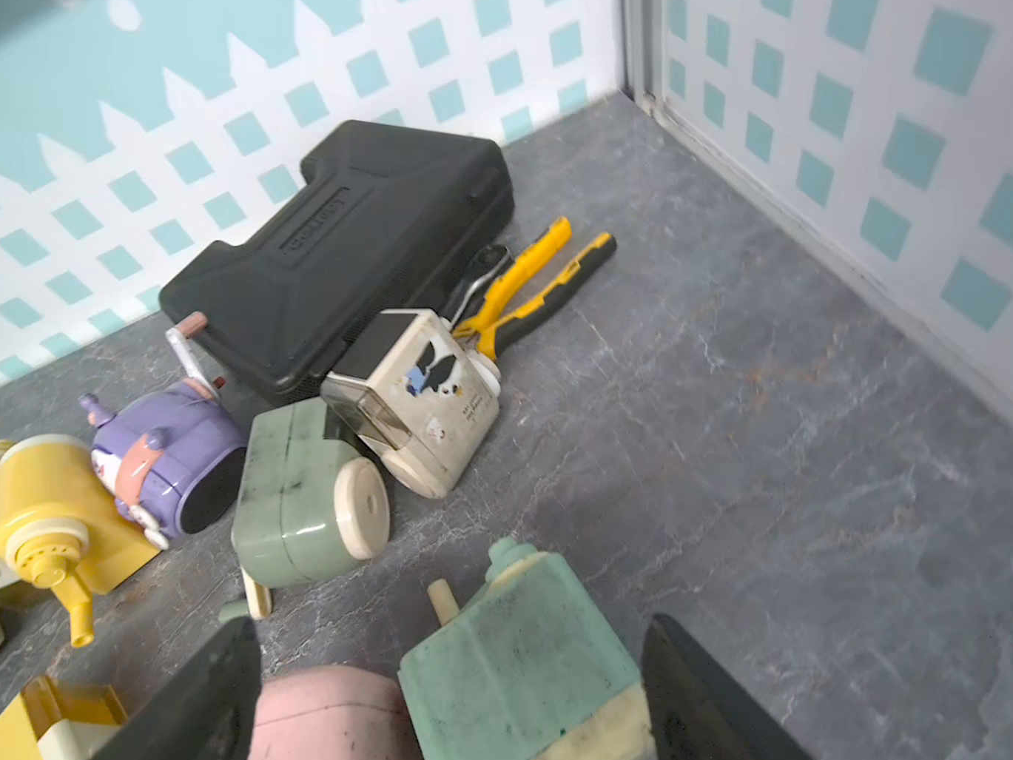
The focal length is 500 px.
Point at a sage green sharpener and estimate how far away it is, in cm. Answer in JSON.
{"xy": [522, 684], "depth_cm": 17.4}
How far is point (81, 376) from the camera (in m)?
0.49
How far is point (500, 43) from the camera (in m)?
0.46
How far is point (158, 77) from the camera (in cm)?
41.8
